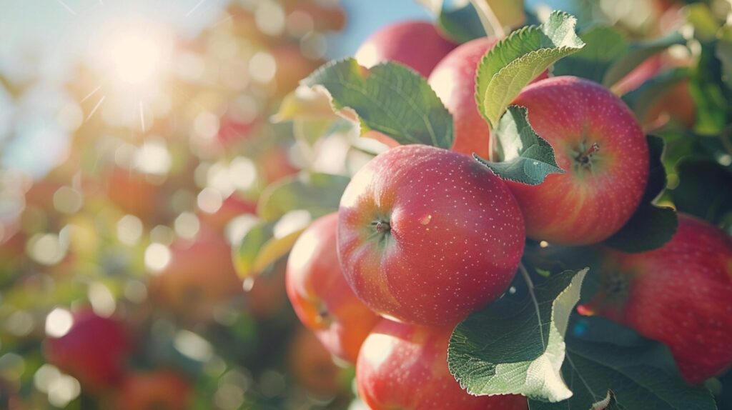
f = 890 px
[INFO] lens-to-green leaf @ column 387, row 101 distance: 387 millimetres
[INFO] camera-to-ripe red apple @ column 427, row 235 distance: 341 millimetres
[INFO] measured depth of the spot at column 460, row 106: 388 millimetres
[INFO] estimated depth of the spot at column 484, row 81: 359 millimetres
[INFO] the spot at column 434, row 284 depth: 344 millimetres
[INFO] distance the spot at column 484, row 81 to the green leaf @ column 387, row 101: 48 millimetres
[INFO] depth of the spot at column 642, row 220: 379 millimetres
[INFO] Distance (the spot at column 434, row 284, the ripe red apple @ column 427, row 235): 20 millimetres
